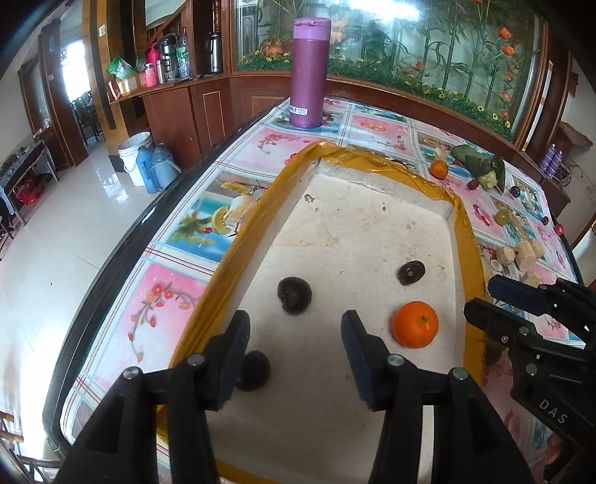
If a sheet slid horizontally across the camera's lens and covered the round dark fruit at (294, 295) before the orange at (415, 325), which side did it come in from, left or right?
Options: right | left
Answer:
left
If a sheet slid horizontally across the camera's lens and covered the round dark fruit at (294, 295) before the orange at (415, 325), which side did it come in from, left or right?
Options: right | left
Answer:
left
